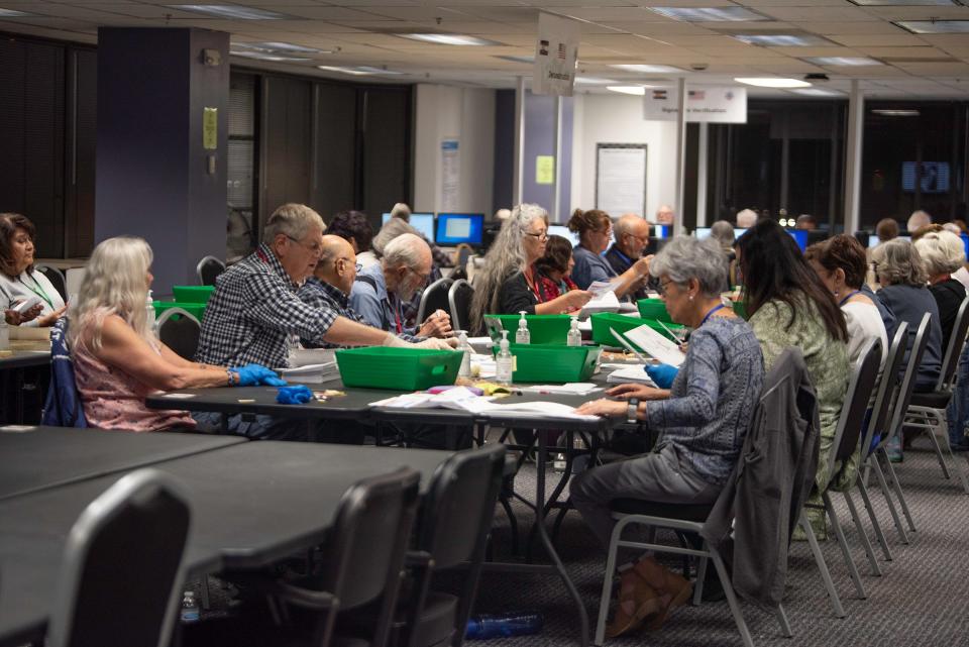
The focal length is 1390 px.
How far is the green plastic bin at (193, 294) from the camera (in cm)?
755.1
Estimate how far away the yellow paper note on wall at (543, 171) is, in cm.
1743.8
